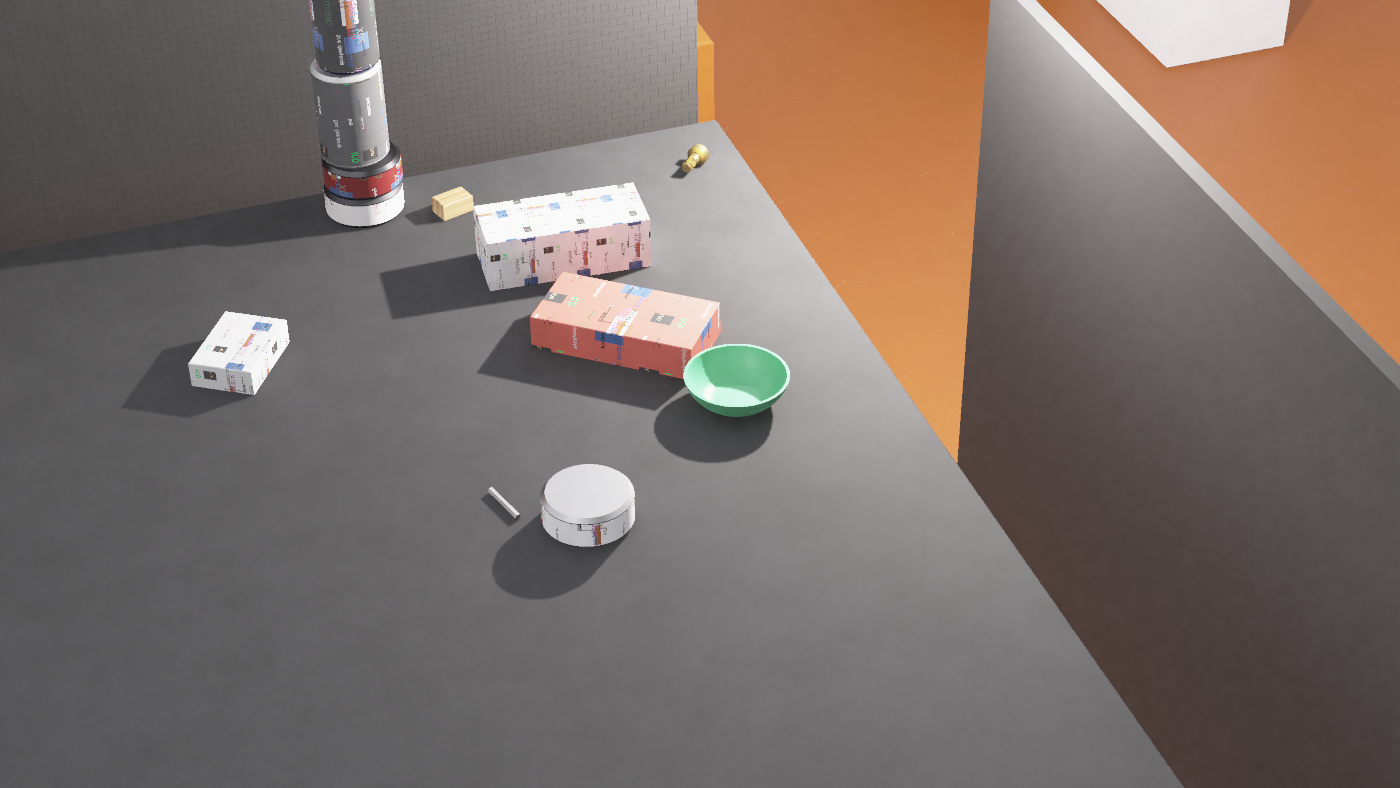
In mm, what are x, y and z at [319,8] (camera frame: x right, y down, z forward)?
(-388, -393, 2404)

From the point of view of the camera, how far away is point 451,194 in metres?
2.56

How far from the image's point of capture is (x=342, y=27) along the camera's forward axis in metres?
2.41

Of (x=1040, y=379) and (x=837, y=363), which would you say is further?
(x=1040, y=379)

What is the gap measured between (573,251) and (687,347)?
0.21 meters

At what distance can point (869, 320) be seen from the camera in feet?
11.37

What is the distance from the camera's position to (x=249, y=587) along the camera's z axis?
208.3cm

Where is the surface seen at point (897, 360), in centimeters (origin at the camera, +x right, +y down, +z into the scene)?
(28.3, -4.8, 338.6)

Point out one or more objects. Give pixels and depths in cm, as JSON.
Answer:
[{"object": "bowl", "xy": [736, 379], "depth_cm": 231.4}, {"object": "box", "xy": [562, 236], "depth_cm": 243.1}]

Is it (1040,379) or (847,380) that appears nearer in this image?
(847,380)

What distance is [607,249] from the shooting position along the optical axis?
8.056 feet

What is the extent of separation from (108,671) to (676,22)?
1.11 m

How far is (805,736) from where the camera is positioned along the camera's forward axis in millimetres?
1930

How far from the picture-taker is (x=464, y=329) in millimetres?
2395

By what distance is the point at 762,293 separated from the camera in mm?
2441

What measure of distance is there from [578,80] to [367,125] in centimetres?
34.4

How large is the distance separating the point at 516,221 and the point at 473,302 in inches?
3.77

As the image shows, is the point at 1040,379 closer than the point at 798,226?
Yes
